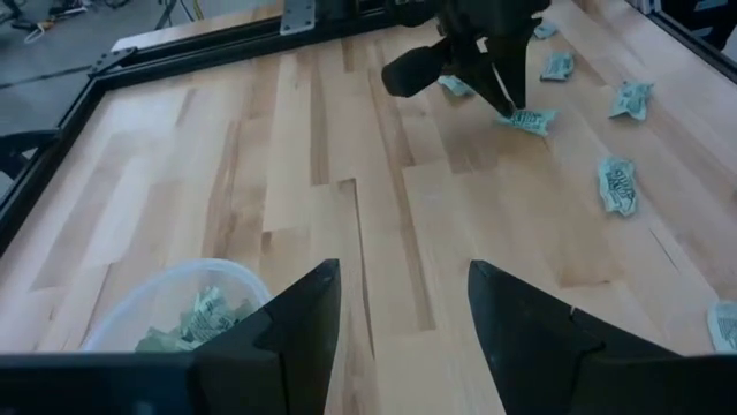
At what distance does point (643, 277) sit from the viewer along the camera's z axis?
244mm

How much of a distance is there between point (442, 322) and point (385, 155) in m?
0.172

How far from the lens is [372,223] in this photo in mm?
311

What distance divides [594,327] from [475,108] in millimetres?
343

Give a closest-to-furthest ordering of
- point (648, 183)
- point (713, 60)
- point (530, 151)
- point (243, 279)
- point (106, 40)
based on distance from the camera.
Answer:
point (243, 279) → point (648, 183) → point (530, 151) → point (713, 60) → point (106, 40)

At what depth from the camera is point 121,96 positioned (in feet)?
1.716

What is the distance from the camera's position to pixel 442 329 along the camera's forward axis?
247mm

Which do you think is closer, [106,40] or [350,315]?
[350,315]

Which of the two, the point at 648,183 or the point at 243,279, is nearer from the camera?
the point at 243,279

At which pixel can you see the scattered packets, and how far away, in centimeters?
(618, 185), 28.7 centimeters

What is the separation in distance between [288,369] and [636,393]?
0.162ft

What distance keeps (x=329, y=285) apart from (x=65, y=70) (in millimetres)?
3450

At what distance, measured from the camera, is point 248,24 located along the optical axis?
0.557 m

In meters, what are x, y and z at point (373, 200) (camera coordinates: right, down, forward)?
(0.002, -0.010, 0.327)

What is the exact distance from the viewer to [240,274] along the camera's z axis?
0.199m

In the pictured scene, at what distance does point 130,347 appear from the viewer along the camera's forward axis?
0.202m

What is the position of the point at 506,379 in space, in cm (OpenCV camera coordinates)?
(3.0, 3.8, 8.3)

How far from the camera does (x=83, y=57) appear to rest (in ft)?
8.861
